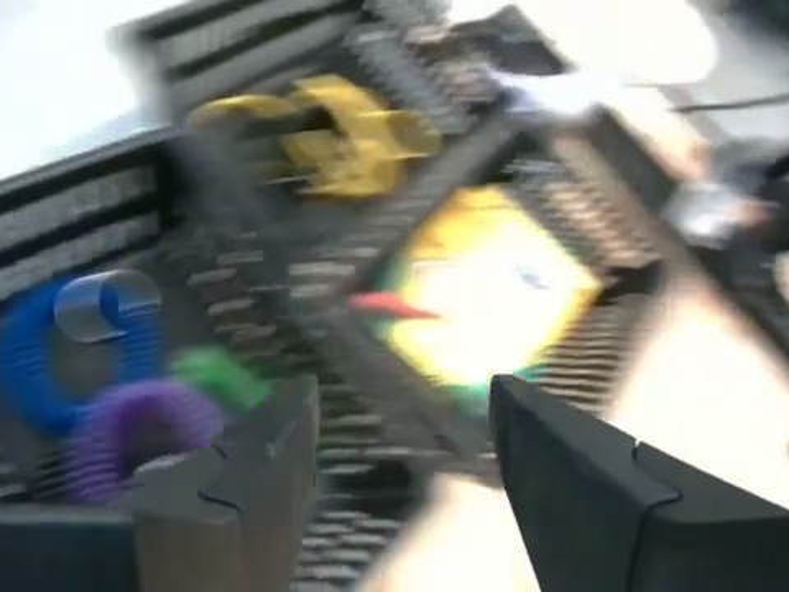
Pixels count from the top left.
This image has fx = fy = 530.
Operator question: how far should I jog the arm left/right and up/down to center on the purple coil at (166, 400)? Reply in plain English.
To face the purple coil head-on, the hand should translate 0.076 m to the left and 0.038 m down.
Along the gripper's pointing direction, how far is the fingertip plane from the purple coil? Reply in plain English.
The axial distance from the jaws to the purple coil is 0.061 m.
